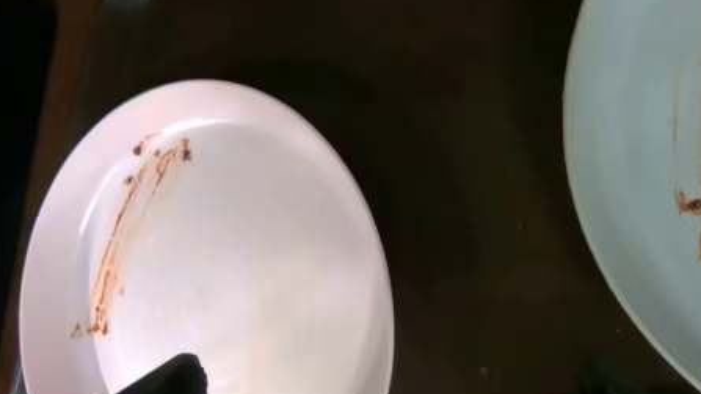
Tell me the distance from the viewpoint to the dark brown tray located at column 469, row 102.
Around 180mm

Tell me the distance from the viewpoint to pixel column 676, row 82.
Around 140mm

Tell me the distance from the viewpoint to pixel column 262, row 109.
Around 197mm

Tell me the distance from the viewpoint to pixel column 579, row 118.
Around 140mm

